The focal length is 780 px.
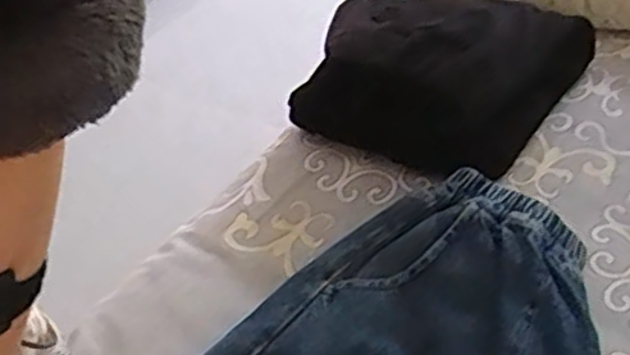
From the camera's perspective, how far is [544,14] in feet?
2.54

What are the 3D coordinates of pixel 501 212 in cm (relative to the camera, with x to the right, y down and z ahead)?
(13.9, 2.6, 59.3)

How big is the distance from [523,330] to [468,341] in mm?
37

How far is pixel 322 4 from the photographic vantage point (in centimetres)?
226.8

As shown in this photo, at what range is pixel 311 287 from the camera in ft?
1.91

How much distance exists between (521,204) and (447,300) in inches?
4.03

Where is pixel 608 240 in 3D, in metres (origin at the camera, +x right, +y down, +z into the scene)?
(0.235, 0.050, 0.638)

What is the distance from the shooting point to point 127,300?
0.62m

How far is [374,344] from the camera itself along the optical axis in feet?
1.81

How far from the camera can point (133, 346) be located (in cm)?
58.3

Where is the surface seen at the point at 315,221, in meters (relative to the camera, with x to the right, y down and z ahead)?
(0.000, 0.037, 0.667)

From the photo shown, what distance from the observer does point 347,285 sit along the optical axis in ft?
1.91

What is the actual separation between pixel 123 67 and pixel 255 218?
0.36m

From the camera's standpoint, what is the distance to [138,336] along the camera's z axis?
59.1 centimetres

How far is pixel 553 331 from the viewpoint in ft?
1.71
